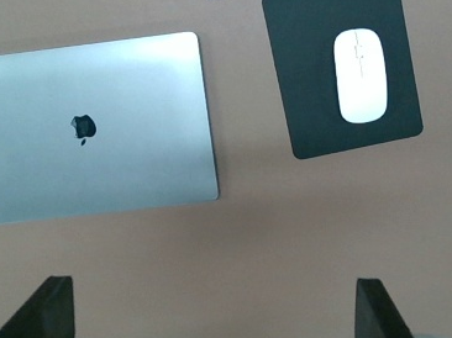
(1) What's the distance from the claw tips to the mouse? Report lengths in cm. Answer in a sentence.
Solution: The mouse lies roughly 44.0 cm from the fingertips.
